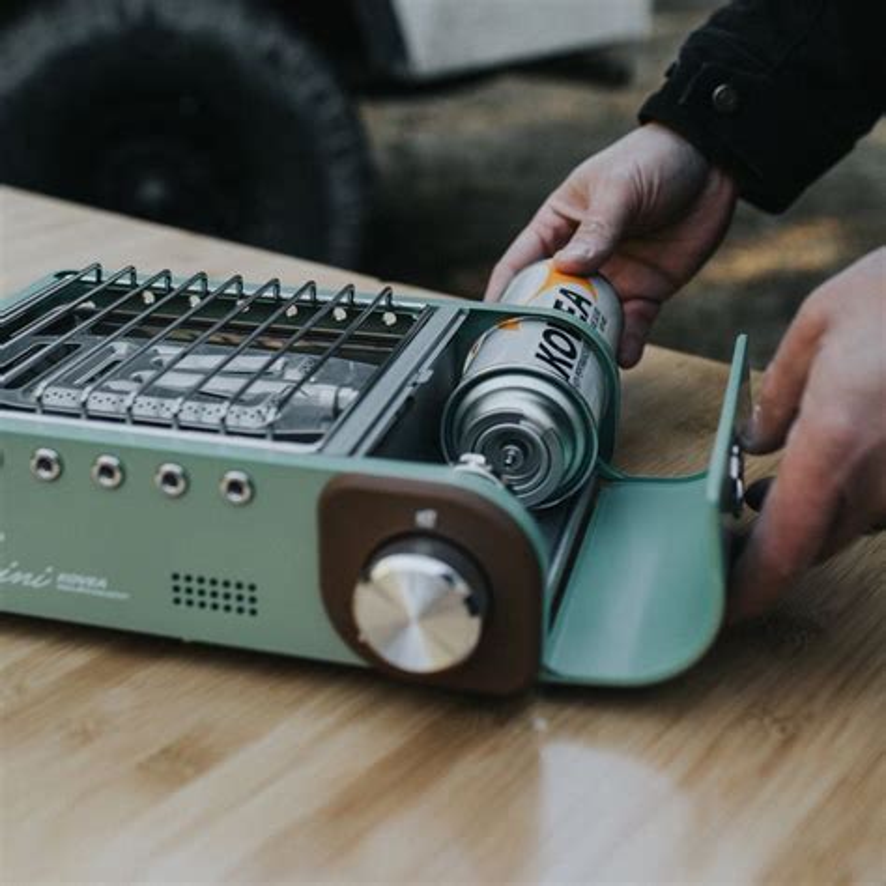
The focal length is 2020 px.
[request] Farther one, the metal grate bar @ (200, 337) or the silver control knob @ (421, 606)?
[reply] The metal grate bar
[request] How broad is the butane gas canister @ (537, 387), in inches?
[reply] 2.5 inches
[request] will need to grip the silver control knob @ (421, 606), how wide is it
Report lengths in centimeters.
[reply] 5.0 centimeters
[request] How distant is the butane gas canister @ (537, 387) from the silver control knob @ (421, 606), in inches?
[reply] 5.7 inches
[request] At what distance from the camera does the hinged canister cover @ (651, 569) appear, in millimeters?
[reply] 842 millimeters
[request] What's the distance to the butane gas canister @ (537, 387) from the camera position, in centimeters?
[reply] 87.2 centimeters
